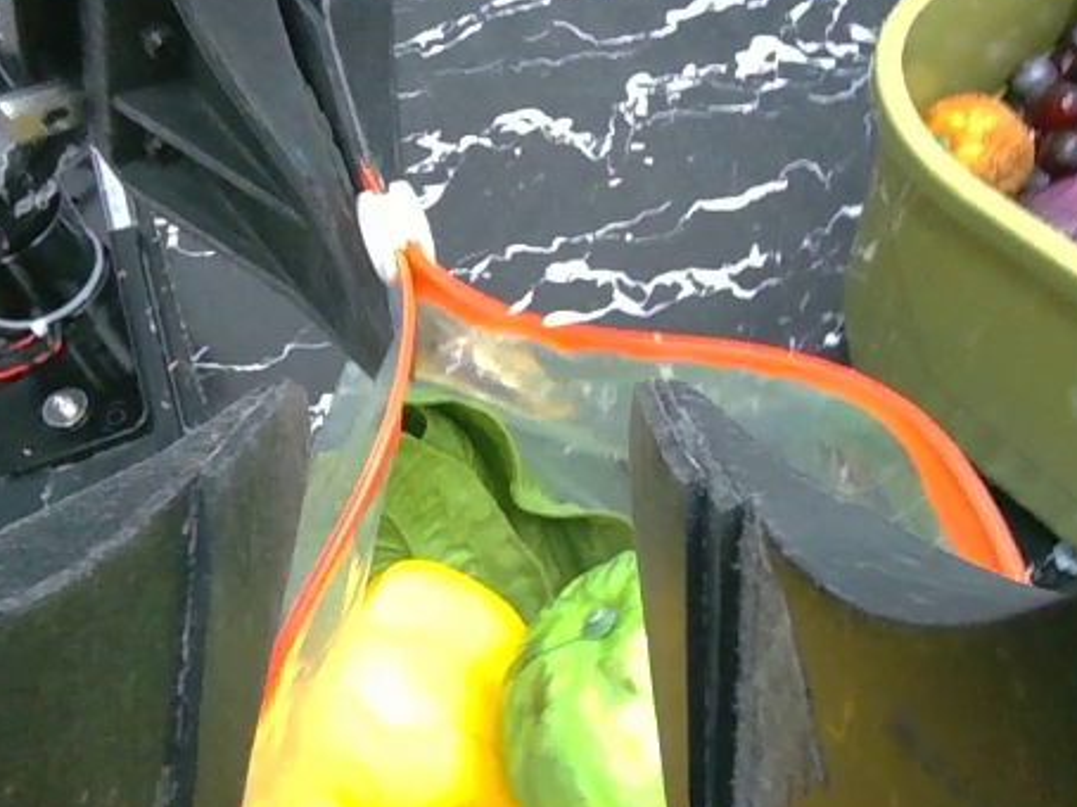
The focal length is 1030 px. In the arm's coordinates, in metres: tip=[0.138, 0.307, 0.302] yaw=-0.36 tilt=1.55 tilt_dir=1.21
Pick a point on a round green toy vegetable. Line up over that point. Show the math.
Round green toy vegetable: at (582, 741)
Going straight down, the gripper lands at: (505, 675)
Gap right in the picture ≈ 0.017 m
Gap up in the picture ≈ -0.023 m
Picture right, in the arm's axes = (cos(yaw), sin(yaw)) = (cos(-0.36), sin(-0.36)) = (0.936, -0.352)
Picture up, in the arm's axes = (-sin(yaw), cos(yaw)) = (0.352, 0.936)
Move = gap right * picture right + gap up * picture up = 0.017 * (0.936, -0.352) + (-0.023) * (0.352, 0.936) = (0.008, -0.028) m
Target = tip + move = (0.138, 0.307) + (0.008, -0.028) = (0.146, 0.279) m
Length of the move = sqrt(0.008^2 + (-0.028)^2) = 0.029 m
Lined up before moving (within 0.02 m)? 0.029 >= 0.02, so no
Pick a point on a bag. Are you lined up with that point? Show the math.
Bag: at (461, 554)
Going straight down, the gripper lands at: (505, 675)
Gap right in the picture ≈ -0.012 m
Gap up in the picture ≈ 0.034 m
Picture right, in the arm's axes = (cos(yaw), sin(yaw)) = (cos(-0.36), sin(-0.36)) = (0.936, -0.352)
Picture up, in the arm's axes = (-sin(yaw), cos(yaw)) = (0.352, 0.936)
Move = gap right * picture right + gap up * picture up = -0.012 * (0.936, -0.352) + 0.034 * (0.352, 0.936) = (0.001, 0.036) m
Target = tip + move = (0.138, 0.307) + (0.001, 0.036) = (0.139, 0.343) m
Length of the move = sqrt(0.001^2 + 0.036^2) = 0.036 m
Lined up (within 0.02 m)? 0.036 >= 0.02, so no
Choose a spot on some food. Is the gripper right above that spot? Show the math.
Food: at (978, 131)
Going straight down, the gripper lands at: (505, 675)
Gap right in the picture ≈ 0.189 m
Gap up in the picture ≈ 0.216 m
Picture right, in the arm's axes = (cos(yaw), sin(yaw)) = (cos(-0.36), sin(-0.36)) = (0.936, -0.352)
Picture up, in the arm's axes = (-sin(yaw), cos(yaw)) = (0.352, 0.936)
Move = gap right * picture right + gap up * picture up = 0.189 * (0.936, -0.352) + 0.216 * (0.352, 0.936) = (0.253, 0.136) m
Target = tip + move = (0.138, 0.307) + (0.253, 0.136) = (0.391, 0.443) m
Length of the move = sqrt(0.253^2 + 0.136^2) = 0.287 m
Lined up (within 0.02 m)? 0.287 >= 0.02, so no
